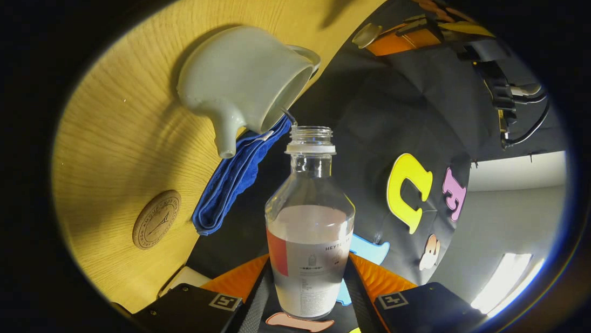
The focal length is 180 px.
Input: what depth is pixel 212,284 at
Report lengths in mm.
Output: Around 73 millimetres
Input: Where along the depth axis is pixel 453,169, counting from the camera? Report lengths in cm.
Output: Around 78.7 centimetres
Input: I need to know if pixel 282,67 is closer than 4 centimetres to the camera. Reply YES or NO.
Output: NO
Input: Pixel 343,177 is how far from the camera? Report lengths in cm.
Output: Around 57.6 centimetres
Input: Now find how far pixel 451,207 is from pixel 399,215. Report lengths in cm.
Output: Around 60.9 centimetres
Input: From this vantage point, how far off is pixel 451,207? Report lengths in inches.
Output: Around 30.2 inches
